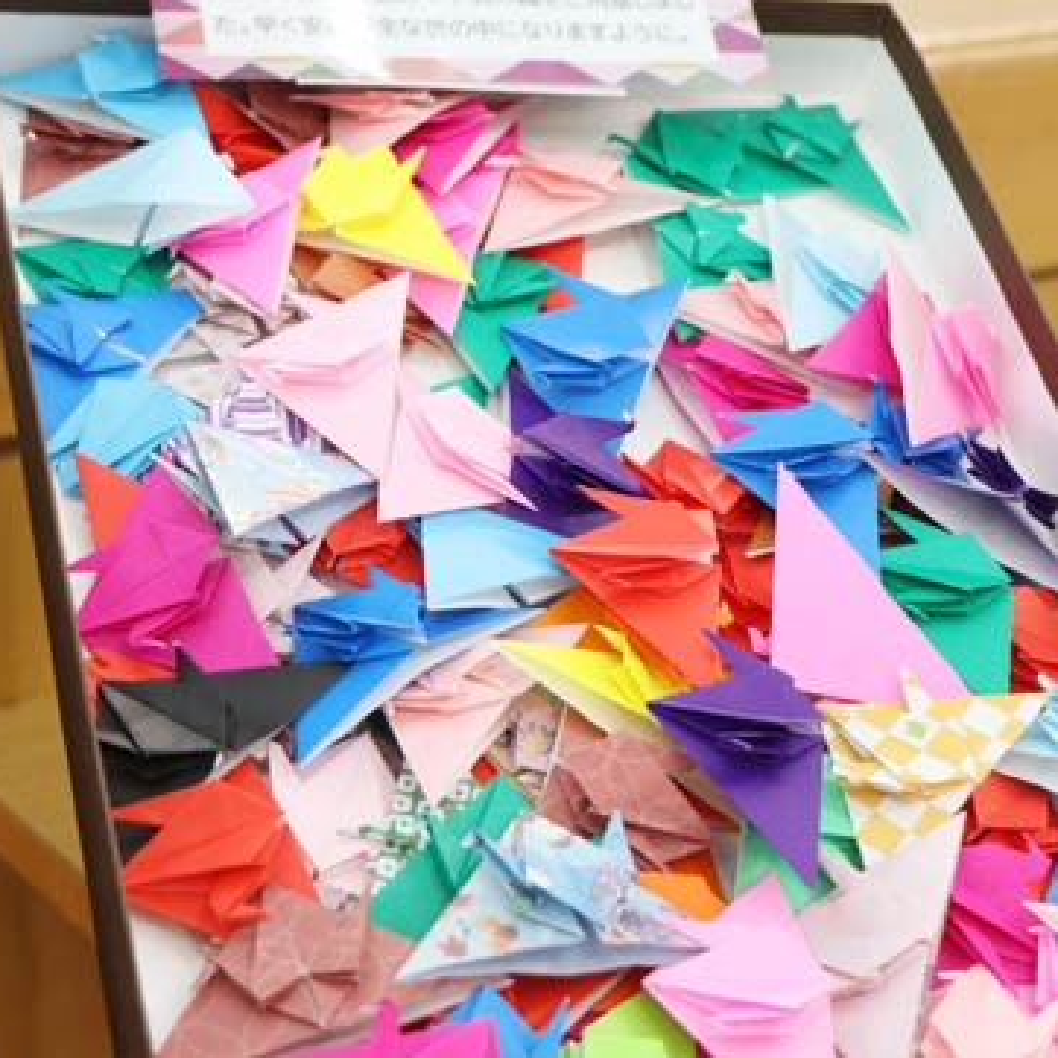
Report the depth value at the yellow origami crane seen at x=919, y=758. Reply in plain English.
The camera is separated from the yellow origami crane seen at x=919, y=758 by 84.4 cm.

